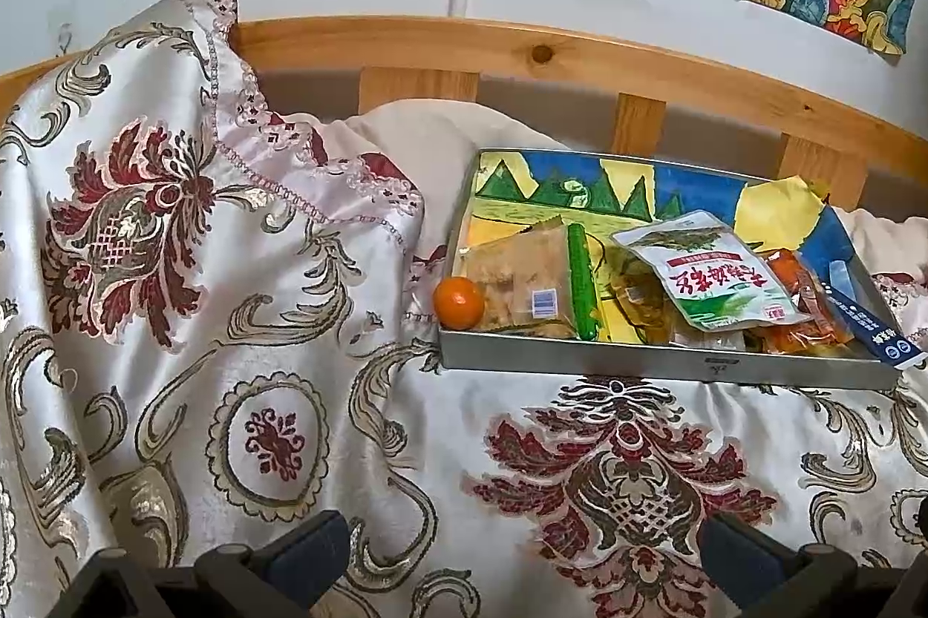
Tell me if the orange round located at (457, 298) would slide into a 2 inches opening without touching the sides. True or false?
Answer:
true
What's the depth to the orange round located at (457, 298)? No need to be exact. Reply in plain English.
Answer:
About 13 inches.
